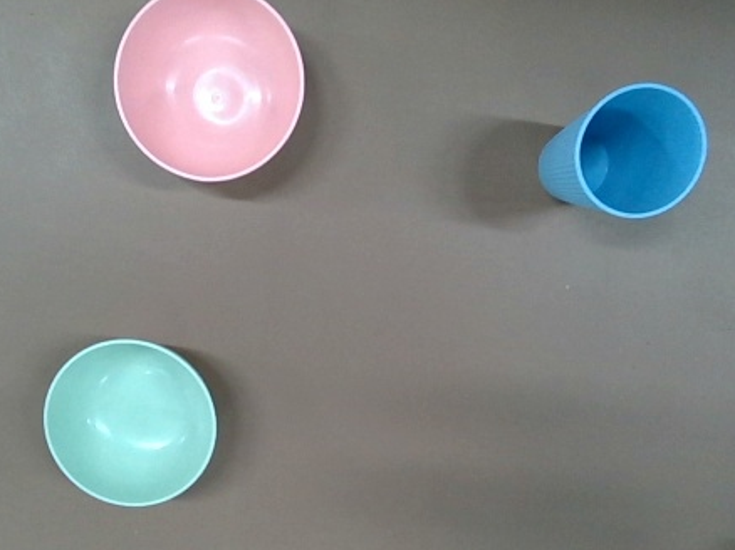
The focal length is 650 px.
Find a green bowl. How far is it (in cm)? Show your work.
Location: (128, 409)
Edge pixels: (44, 422), (215, 422)
Size in the image = 215 − 44 = 171 px
Actual size ≈ 13.6 cm
Distance = focal length × actual size ÷ size in the image = 650 × 13.6 ÷ 171 = 51.7 cm
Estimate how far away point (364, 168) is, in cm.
51.5
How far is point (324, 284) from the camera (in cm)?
53.2
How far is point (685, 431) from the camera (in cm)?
54.4
